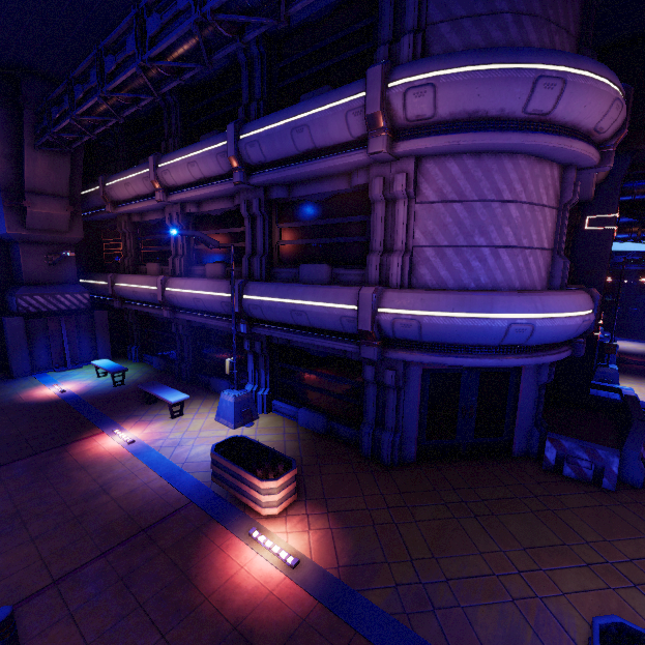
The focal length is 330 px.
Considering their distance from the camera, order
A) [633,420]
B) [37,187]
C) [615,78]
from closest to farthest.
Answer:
[615,78] < [633,420] < [37,187]

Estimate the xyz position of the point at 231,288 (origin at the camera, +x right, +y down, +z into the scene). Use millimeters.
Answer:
(-2927, -1093, 10642)

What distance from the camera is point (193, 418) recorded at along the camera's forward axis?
1134 centimetres

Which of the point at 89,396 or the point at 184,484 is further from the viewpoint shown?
the point at 89,396

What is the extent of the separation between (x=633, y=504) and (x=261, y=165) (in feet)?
41.8

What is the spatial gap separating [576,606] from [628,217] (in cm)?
1520

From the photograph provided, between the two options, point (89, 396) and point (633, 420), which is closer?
point (633, 420)

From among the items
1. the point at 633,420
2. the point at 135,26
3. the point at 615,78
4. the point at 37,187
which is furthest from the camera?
the point at 37,187

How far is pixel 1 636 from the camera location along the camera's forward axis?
12.6 feet

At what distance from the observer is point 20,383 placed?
569 inches

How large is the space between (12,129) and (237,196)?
421 inches

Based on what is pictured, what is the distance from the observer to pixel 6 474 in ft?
26.9

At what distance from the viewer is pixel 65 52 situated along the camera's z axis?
12.0 meters

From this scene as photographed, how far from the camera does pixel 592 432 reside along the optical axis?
1081 centimetres

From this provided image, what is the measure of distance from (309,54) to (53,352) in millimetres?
16966

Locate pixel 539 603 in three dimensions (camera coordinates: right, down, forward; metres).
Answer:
(3.42, 4.42, 5.19)

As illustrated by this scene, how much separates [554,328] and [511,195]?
3110 mm

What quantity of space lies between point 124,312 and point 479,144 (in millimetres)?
19524

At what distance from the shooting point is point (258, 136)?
930 centimetres

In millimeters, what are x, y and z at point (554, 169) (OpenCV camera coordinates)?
(5521, -3647, 7902)

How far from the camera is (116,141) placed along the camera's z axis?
16512mm

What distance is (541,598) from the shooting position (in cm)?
526

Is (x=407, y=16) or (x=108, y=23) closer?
(x=407, y=16)
